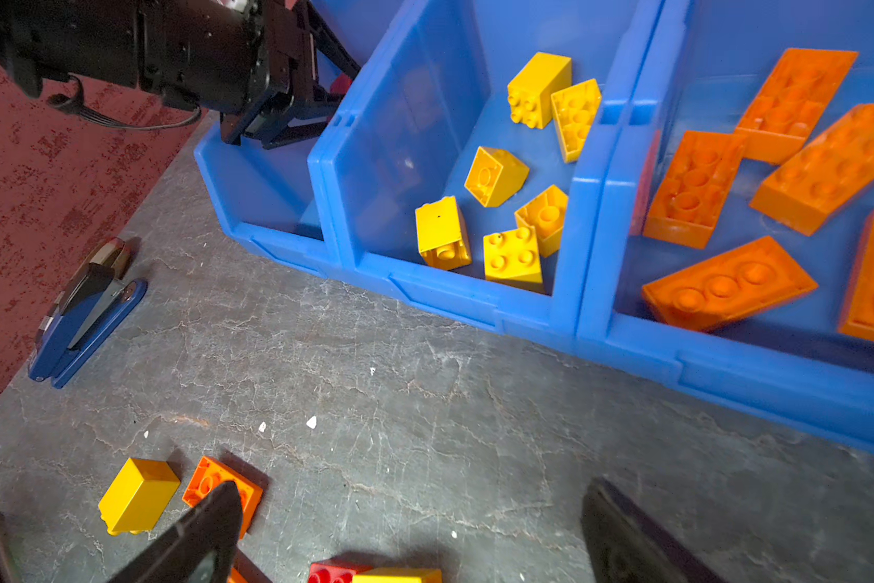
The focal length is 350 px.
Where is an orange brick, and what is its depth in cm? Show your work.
Position in the image: (753, 278)
Edge pixels: (716, 255), (741, 319)
Apparent size = sqrt((741 - 716)^2 + (319 - 255)^2) = 69 px
True size: about 3.3 cm
Distance from the camera = focal length * true size / apparent size = 350 * 3.3 / 69 = 16.7 cm
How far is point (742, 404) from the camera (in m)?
0.151
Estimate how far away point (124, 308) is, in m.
0.436
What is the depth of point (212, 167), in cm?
29.9
